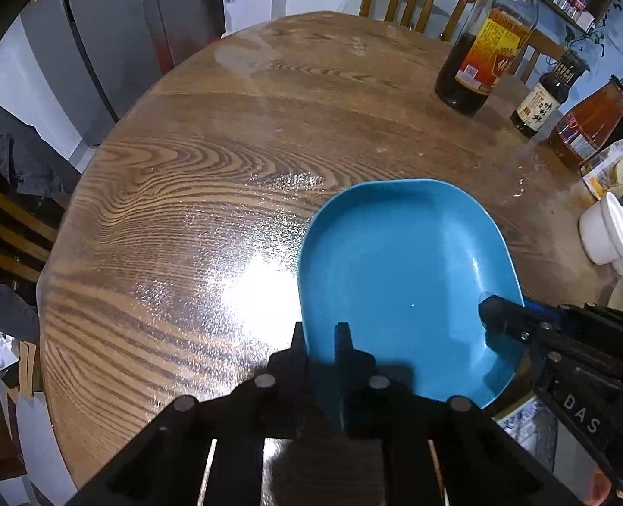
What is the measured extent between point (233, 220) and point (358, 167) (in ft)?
0.324

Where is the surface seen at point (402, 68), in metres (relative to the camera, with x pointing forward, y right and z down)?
(0.259, 0.110, -0.234)

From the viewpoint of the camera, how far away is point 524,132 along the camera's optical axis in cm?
24.3

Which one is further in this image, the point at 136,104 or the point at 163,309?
the point at 136,104

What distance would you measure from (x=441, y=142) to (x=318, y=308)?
197 mm

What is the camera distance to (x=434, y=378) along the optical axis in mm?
120

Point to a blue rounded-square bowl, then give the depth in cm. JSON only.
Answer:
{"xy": [402, 280], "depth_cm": 13.4}

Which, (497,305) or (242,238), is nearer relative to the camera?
(497,305)

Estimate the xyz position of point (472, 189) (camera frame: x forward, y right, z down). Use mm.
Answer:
(195, 139, -57)

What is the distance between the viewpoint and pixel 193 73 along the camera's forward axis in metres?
0.230

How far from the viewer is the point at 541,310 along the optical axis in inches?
4.06

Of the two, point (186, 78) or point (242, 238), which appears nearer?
point (242, 238)

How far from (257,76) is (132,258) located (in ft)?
0.698

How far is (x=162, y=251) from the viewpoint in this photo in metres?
0.157

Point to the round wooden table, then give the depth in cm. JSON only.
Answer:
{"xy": [195, 189], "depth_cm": 17.5}

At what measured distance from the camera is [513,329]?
10.3 cm

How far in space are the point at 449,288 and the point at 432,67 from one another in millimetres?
326

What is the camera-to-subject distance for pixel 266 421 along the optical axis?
0.068m

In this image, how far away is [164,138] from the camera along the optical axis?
0.192m
